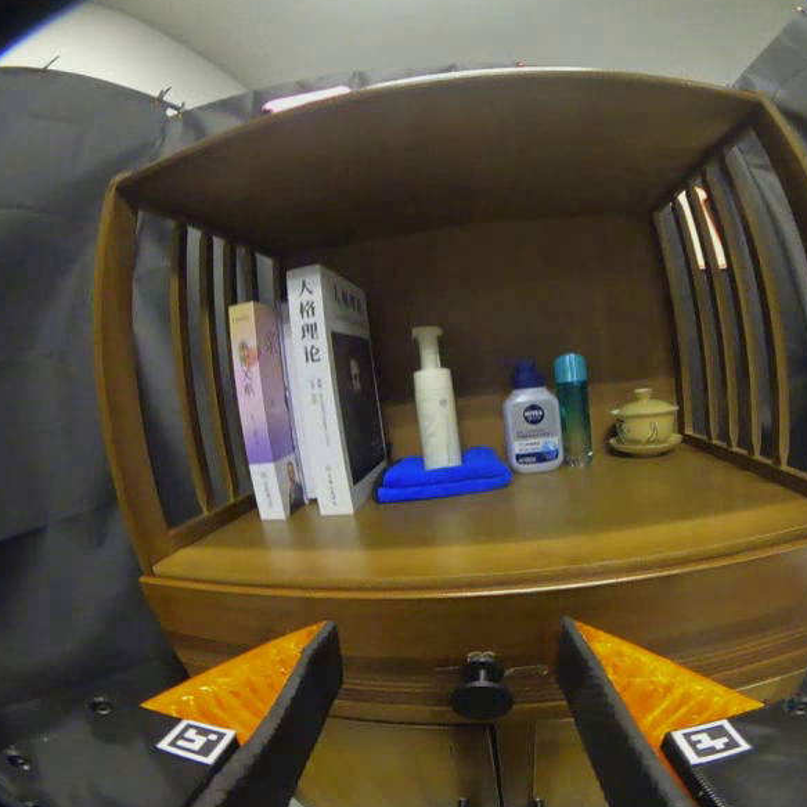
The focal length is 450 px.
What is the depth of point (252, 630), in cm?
27.4
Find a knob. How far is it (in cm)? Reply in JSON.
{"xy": [482, 698], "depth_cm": 22.2}
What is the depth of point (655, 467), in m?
0.457
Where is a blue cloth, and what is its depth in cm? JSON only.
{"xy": [482, 472], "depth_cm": 44.6}
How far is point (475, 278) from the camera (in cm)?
56.0
